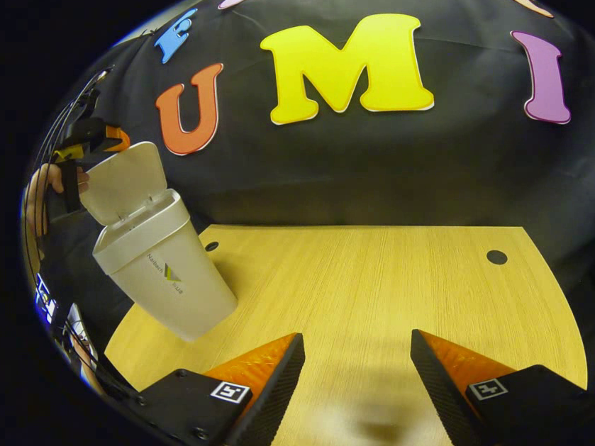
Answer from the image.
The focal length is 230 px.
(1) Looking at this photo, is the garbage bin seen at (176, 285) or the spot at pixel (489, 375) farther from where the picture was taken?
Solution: the garbage bin seen at (176, 285)
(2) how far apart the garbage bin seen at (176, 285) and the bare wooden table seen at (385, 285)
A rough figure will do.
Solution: 41 cm
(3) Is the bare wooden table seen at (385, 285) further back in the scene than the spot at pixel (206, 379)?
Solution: yes
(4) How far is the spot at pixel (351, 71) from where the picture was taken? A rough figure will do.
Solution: 37 cm
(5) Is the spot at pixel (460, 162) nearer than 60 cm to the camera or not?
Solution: yes
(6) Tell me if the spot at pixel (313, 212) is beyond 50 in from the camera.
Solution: no
